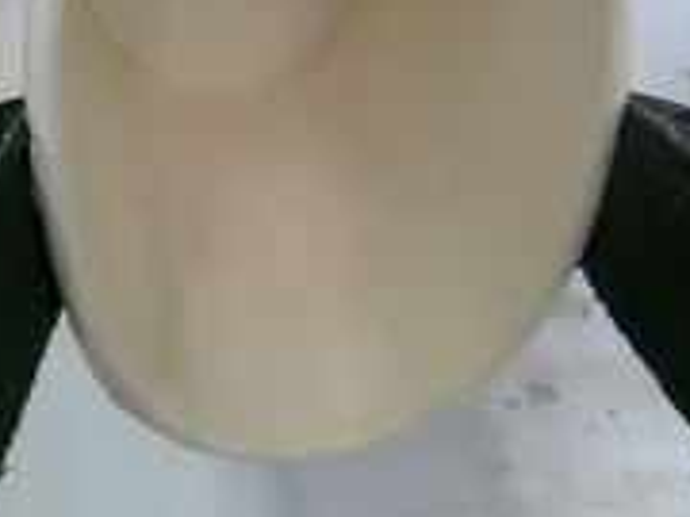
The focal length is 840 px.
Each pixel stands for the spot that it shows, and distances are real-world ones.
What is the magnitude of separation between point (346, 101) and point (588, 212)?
2.38 inches

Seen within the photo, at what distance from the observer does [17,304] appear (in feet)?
0.278

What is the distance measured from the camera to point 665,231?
9.6cm

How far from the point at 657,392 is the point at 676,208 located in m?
0.178

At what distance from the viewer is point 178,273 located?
12.3 cm

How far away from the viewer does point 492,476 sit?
239 mm

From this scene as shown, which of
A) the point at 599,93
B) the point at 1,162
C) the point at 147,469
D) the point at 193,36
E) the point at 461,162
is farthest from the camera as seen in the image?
the point at 147,469

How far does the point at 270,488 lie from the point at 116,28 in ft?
0.438

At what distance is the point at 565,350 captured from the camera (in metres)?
0.259

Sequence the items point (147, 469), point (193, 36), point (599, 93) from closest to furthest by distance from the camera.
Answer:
point (599, 93)
point (193, 36)
point (147, 469)

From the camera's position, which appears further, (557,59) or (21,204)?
(557,59)

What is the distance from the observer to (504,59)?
0.393 ft

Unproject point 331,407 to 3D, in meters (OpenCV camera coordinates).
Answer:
(-0.002, 0.020, 0.113)

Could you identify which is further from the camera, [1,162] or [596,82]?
[596,82]

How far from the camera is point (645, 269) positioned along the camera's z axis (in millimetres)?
101

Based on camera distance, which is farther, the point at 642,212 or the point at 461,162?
the point at 461,162

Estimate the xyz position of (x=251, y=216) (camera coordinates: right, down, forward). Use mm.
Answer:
(-16, -7, 140)

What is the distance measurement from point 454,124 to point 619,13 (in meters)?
0.036

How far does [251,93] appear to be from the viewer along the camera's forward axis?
0.161 metres

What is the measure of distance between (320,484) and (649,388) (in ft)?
0.335

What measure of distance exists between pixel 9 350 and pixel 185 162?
0.221 ft

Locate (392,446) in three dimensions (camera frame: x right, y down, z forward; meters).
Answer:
(0.013, 0.052, 0.239)

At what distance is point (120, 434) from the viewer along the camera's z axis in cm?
22.9
